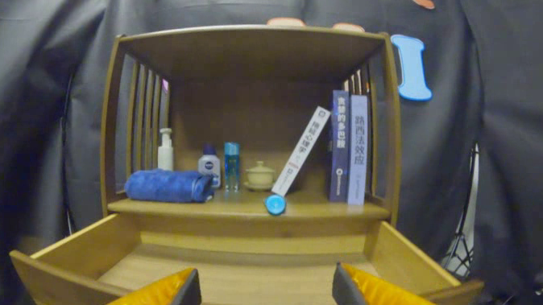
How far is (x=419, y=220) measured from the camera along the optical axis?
2.853 feet

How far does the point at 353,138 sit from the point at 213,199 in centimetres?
32.9

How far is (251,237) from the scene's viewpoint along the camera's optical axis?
50.0 centimetres

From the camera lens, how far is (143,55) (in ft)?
1.709

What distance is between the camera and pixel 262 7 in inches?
33.01

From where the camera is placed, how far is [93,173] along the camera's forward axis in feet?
2.327

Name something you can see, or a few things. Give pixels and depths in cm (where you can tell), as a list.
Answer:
- blue towel (169, 184): 48.2 cm
- table (246, 207)
- wooden drawer (246, 278): 40.5 cm

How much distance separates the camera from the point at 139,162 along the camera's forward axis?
569 mm

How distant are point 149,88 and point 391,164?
609mm

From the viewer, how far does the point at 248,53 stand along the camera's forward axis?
0.566 meters

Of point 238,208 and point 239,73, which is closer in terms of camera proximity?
point 238,208

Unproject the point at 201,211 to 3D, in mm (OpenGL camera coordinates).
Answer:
(-119, -114, -428)

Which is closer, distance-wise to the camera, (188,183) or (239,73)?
(188,183)

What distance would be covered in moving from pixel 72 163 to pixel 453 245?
1.641 m

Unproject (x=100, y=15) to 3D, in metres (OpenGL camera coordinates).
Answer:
(-0.663, 0.639, -0.730)

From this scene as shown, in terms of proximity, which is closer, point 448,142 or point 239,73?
point 239,73

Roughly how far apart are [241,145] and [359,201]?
0.410 m

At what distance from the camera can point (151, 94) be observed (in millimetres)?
628
